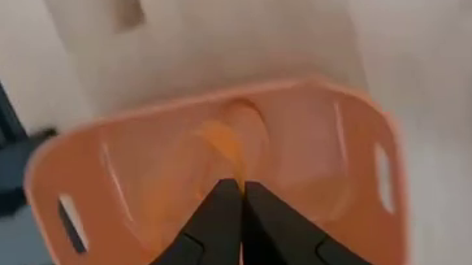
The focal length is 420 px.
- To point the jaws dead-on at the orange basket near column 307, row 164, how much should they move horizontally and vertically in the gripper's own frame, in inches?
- Right: 1.7 in / down: 1.7 in
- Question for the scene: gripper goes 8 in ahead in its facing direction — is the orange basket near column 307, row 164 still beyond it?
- No
